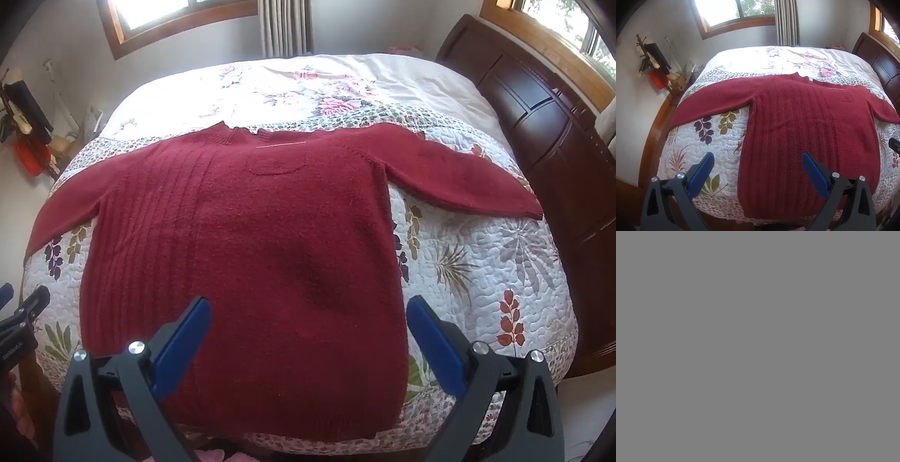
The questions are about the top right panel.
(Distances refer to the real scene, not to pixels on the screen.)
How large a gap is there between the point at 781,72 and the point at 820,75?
0.305 meters

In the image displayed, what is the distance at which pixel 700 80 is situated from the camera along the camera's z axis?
1.639ft

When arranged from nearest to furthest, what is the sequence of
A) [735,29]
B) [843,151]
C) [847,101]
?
[843,151] < [847,101] < [735,29]

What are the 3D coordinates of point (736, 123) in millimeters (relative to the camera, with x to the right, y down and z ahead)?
(-63, 8, 311)

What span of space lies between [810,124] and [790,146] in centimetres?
7.7

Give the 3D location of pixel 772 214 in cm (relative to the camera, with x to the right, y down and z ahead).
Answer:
(3.5, 22.9, 19.4)

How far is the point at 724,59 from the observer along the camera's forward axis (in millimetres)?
1055

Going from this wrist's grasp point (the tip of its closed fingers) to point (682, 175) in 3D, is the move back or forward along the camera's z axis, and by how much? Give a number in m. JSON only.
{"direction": "back", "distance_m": 0.068}

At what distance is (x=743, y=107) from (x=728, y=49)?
192.7 centimetres

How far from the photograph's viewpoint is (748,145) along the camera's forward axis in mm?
261

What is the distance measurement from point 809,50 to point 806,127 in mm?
1114

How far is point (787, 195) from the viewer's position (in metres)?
0.193

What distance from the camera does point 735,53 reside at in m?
1.084

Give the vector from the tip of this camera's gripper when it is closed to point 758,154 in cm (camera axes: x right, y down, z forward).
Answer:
(0.3, 4.3, 12.1)

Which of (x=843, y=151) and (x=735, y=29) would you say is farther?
(x=735, y=29)

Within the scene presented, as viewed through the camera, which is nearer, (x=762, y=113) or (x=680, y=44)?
(x=762, y=113)

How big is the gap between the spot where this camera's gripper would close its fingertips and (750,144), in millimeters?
135

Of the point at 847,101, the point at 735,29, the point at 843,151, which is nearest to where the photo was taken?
the point at 843,151

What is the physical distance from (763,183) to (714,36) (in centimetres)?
226.3

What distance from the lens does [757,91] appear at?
344 mm

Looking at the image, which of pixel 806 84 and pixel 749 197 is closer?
pixel 749 197

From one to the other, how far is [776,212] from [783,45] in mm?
1948

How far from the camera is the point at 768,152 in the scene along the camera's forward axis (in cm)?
24.9

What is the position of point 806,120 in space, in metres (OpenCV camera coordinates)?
(0.124, -0.003, 0.260)

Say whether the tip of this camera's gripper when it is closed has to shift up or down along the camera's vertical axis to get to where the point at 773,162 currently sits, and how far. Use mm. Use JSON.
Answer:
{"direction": "down", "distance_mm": 59}

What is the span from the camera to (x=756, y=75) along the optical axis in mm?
544

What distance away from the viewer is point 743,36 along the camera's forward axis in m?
1.450
